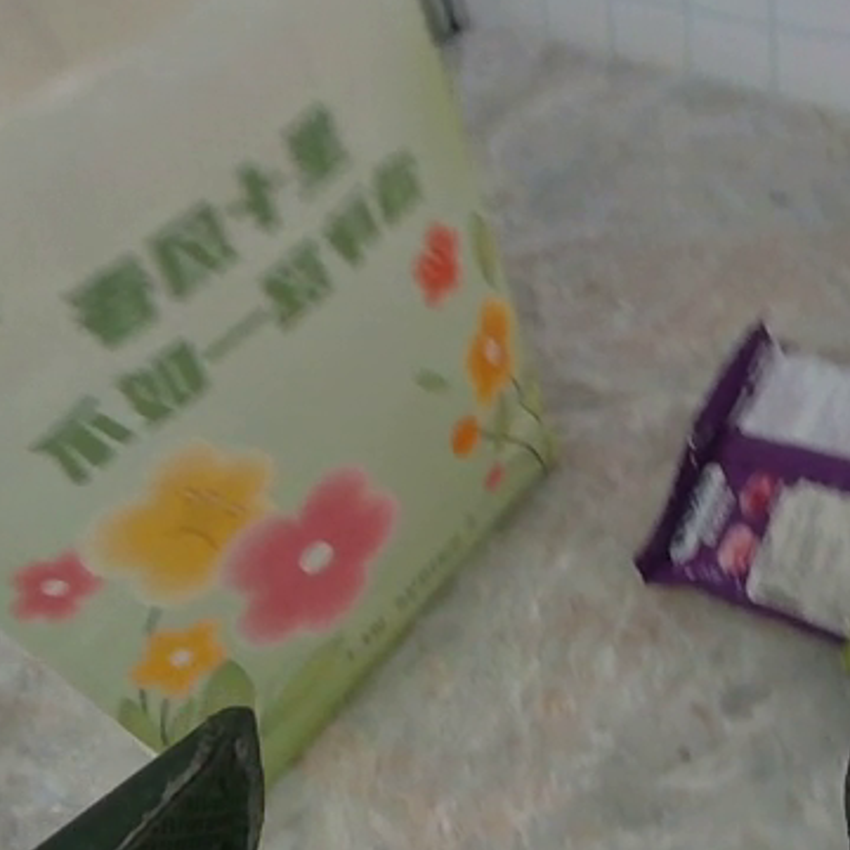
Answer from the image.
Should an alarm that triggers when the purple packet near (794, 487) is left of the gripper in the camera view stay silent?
Yes.
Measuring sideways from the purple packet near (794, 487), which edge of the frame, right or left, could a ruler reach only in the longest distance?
Left.
